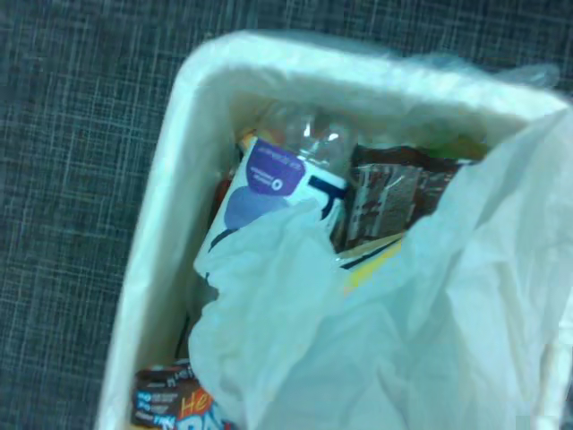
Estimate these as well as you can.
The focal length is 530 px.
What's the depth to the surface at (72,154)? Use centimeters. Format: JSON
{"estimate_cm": 66.7}

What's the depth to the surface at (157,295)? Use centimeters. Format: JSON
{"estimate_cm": 30.1}

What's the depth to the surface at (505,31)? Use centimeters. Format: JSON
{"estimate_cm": 63.1}

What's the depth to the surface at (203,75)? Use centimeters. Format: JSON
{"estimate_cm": 28.2}

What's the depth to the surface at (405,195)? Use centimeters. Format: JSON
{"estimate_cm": 32.3}

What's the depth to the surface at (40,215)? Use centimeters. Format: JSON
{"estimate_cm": 67.3}

